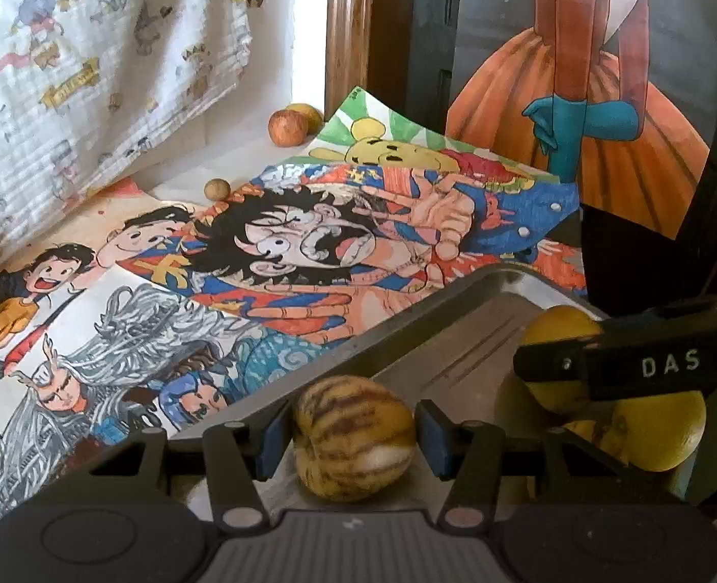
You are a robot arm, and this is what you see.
1. Would you say the point at [298, 187] lies more than 22 centimeters from where the camera is? Write 1 for yes and 0 for no.
1
2. How far off is the point at [207, 190] from the point at [176, 383]?
Just about 25.6 centimeters.
3. Less than 90 centimeters between the lens and the point at [339, 58]? Write 1 for yes and 0 for no.
1
4. Give the depth of the point at [559, 295] relative to the camera.
Roughly 25.7 centimeters.
5. Tell me the distance from the viewpoint to the point at [443, 6].
Estimated at 60.7 centimeters.
6. does the point at [207, 190] exceed 30 centimeters in distance from the camera
Write 1 for yes and 0 for no.
1
7. Which sits closer to the camera, the point at [176, 383] or the point at [109, 257], in this frame?
Pretty sure it's the point at [176, 383].
